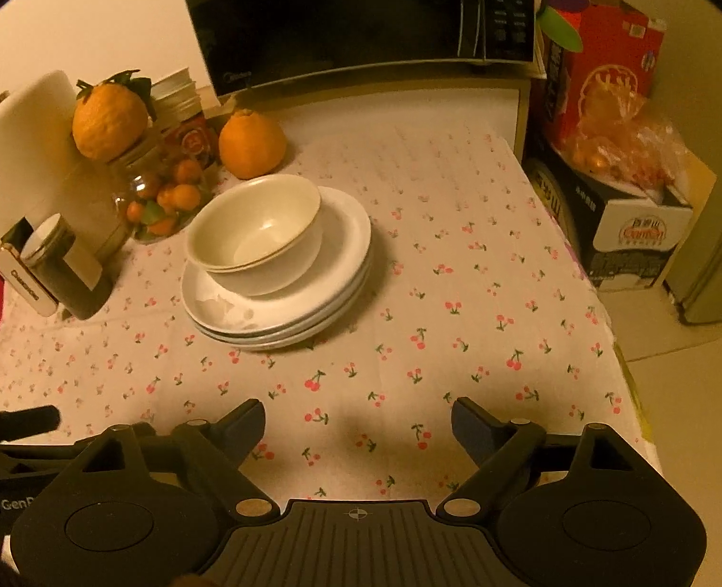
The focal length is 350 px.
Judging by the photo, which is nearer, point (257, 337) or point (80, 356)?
point (257, 337)

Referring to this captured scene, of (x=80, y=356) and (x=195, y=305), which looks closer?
(x=195, y=305)

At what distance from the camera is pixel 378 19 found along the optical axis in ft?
1.115

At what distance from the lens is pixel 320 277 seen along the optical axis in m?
0.288

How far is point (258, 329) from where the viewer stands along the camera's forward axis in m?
0.237

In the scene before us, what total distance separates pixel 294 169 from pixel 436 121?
9.02 inches

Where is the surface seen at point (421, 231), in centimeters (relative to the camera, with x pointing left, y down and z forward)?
(-6.0, -6.2, 34.8)

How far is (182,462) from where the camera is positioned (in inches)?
2.88

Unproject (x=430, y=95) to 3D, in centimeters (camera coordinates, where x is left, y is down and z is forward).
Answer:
(-10.3, -29.8, 46.7)

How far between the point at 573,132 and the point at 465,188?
37.9cm

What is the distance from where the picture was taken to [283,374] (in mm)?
264

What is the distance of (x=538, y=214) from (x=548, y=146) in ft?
1.326

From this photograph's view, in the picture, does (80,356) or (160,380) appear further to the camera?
(80,356)

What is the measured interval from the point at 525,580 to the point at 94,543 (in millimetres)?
67

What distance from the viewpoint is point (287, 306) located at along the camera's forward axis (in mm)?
277

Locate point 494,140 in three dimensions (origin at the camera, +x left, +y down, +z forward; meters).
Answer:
(-0.188, -0.221, 0.449)

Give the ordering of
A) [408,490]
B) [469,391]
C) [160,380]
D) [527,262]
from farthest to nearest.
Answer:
1. [527,262]
2. [160,380]
3. [469,391]
4. [408,490]

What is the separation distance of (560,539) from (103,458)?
0.099m

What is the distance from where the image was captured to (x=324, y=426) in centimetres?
23.3

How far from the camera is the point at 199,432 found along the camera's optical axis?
82 mm

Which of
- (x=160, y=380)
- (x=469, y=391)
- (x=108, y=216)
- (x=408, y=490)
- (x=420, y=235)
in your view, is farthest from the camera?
(x=108, y=216)

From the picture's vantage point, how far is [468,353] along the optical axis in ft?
0.838

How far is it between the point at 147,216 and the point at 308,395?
0.311 metres
